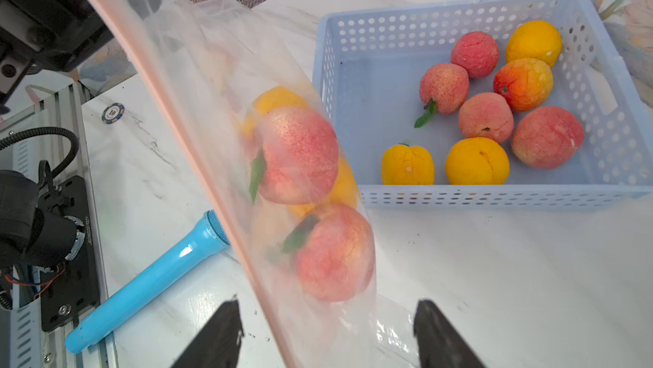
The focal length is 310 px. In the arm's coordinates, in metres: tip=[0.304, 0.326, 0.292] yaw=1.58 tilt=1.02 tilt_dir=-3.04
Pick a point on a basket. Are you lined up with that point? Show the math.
Basket: at (458, 14)
Spot straight below the gripper: (365, 342)
Error right in the picture ~ 0.149 m
Error up in the picture ~ 0.351 m
Picture right, in the arm's axes = (cos(yaw), sin(yaw)) = (cos(1.58), sin(1.58)) = (-0.009, 1.000)
Picture up, in the arm's axes = (-sin(yaw), cos(yaw)) = (-1.000, -0.009)
Move = error right * picture right + error up * picture up = 0.149 * (-0.009, 1.000) + 0.351 * (-1.000, -0.009) = (-0.352, 0.146) m
Goal = tip + move = (0.304, 0.326) + (-0.352, 0.146) = (-0.048, 0.472) m
Distance to move = sqrt((-0.352)**2 + 0.146**2) = 0.381 m
Lined up (within 0.02 m)? 0.381 >= 0.02, so no
